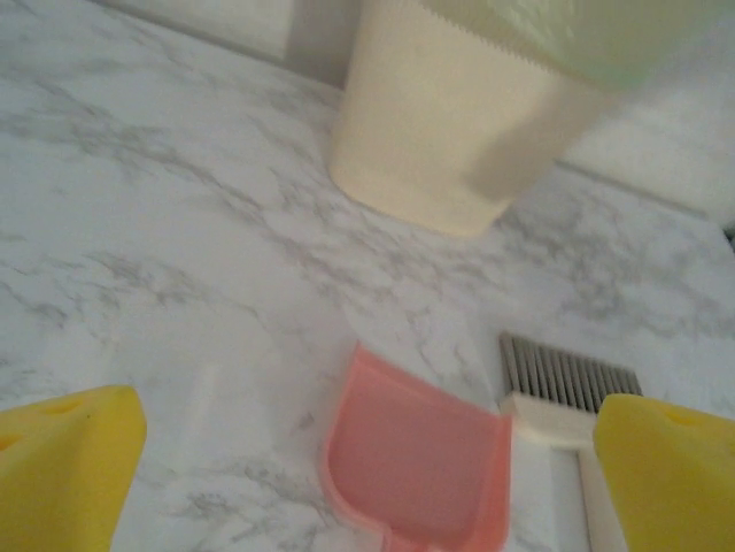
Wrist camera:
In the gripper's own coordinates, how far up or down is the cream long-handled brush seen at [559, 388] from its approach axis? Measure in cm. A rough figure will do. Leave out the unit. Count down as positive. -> 22
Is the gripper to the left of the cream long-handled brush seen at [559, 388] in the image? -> yes
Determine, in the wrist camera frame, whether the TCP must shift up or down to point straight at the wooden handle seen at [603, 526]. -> down
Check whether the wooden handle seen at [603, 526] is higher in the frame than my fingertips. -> no
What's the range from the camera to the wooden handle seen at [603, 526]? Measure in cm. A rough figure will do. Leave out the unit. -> 35
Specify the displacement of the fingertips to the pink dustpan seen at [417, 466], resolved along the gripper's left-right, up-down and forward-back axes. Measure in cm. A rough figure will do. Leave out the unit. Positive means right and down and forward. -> (3, 21, 15)
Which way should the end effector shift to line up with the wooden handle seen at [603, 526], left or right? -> right
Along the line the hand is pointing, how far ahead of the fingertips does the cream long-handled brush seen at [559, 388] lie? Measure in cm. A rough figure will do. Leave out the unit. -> 24
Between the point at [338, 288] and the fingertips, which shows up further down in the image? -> the fingertips
